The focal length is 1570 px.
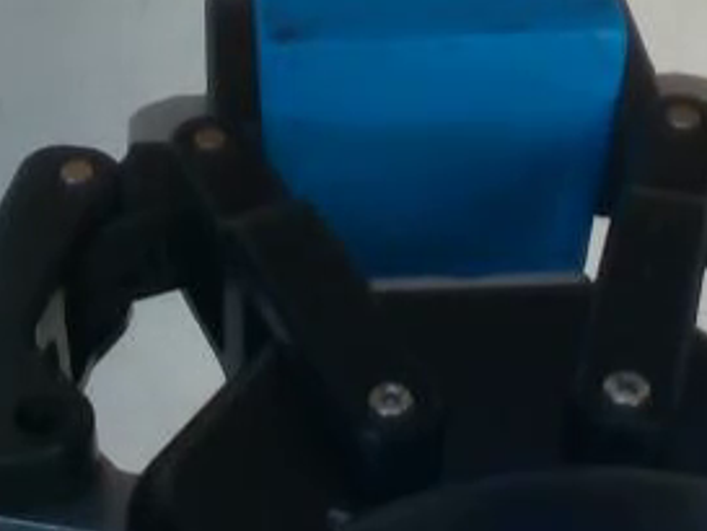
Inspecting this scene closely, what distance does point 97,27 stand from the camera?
1.508ft

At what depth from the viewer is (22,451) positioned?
146mm

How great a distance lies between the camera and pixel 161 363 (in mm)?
555

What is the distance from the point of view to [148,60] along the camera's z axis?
469 millimetres

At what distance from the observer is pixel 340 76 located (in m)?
0.18

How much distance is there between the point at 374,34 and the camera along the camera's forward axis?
0.593 feet

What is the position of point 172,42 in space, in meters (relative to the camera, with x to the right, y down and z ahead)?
(-0.054, -0.066, 0.465)

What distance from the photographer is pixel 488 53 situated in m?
0.18

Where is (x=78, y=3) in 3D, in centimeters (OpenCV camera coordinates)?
(-8.0, -7.6, 45.4)

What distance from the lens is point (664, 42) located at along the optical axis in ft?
1.58

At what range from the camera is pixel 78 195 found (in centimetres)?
17.9

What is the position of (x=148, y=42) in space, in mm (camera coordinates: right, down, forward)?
(-61, -66, 464)
